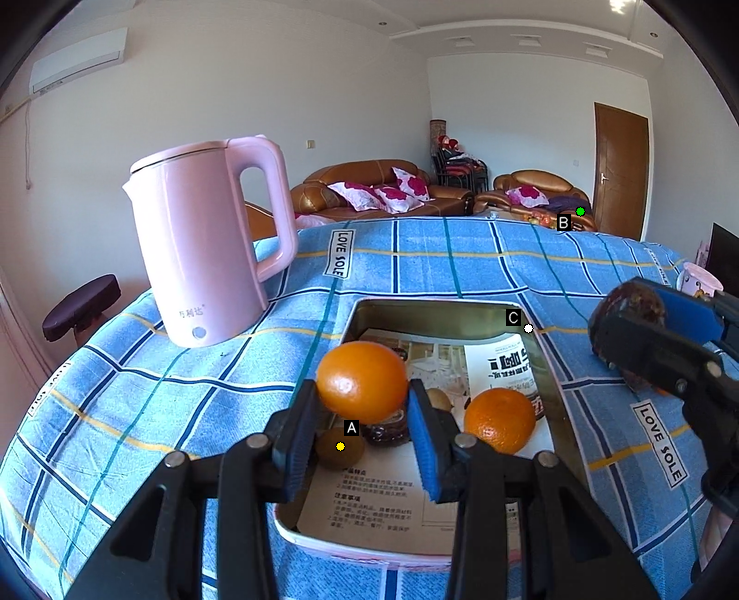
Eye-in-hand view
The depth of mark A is 0.150 m.
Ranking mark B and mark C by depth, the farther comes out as mark B.
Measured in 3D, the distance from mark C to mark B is 3.506 m.
